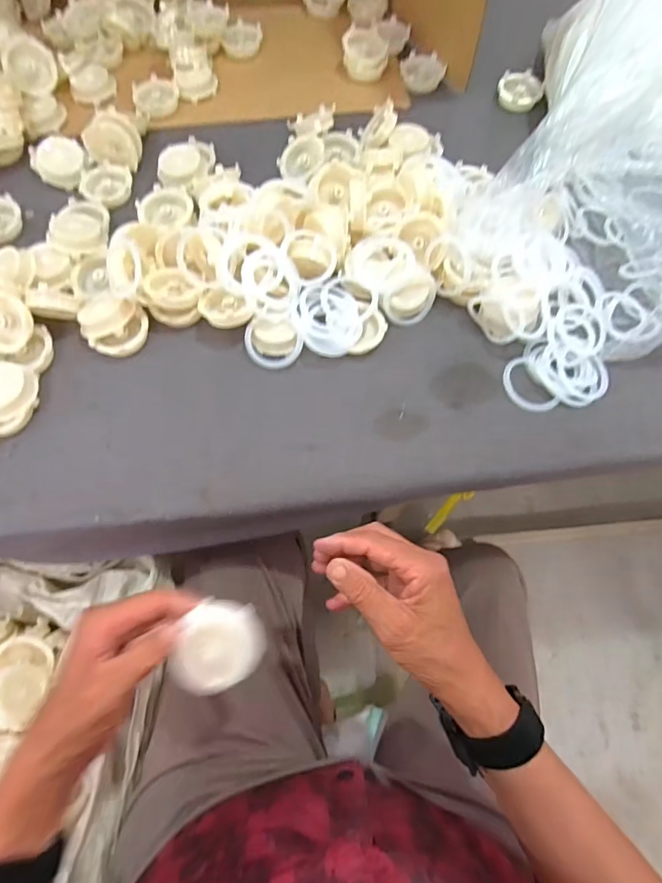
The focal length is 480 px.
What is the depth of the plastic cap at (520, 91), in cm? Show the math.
Edge pixels: (496, 91), (544, 91)
Real size ≈ 6.3 cm
Size in the image = 544 - 496 = 48 px
Depth = focal length · real size / size in the image = 480 · 6.3 / 48 = 63.0 cm
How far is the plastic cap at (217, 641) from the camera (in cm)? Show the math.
Edge pixels: (172, 649), (266, 649)
Real size ≈ 6.4 cm
Size in the image = 266 - 172 = 94 px
Depth = focal length · real size / size in the image = 480 · 6.4 / 94 = 32.7 cm
